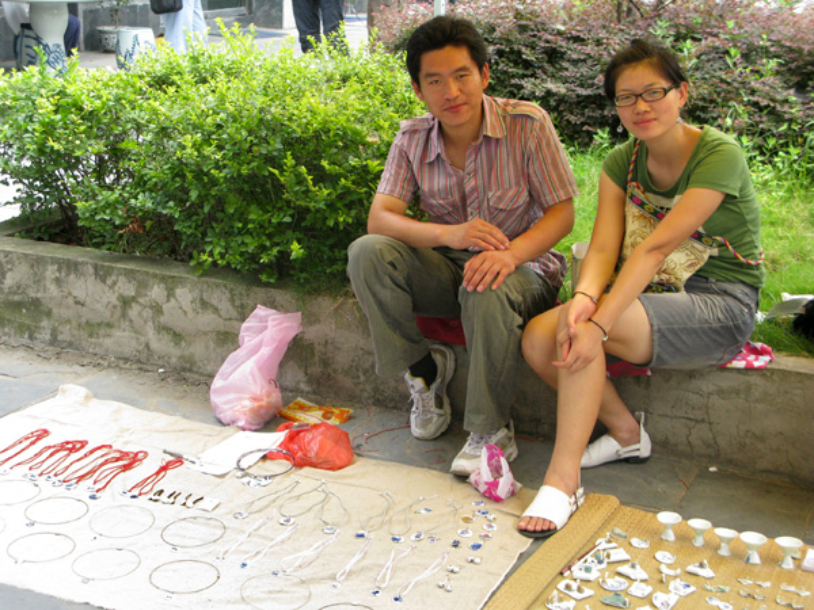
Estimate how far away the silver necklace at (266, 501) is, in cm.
300.6
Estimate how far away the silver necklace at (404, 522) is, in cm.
285.2
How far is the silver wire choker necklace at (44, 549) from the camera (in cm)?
272.7
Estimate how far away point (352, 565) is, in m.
2.650
